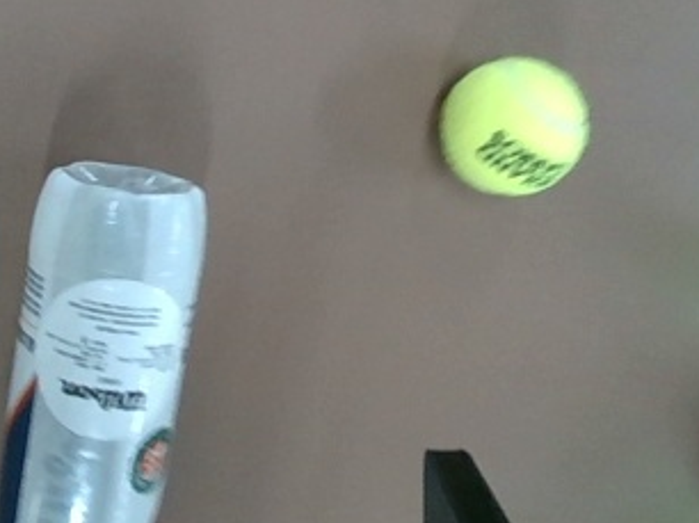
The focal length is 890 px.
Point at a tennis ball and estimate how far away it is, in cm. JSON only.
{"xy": [515, 117], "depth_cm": 41.2}
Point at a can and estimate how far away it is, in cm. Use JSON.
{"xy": [117, 238], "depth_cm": 35.8}
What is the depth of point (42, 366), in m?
0.369
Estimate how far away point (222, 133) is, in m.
0.428
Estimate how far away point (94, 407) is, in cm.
36.6
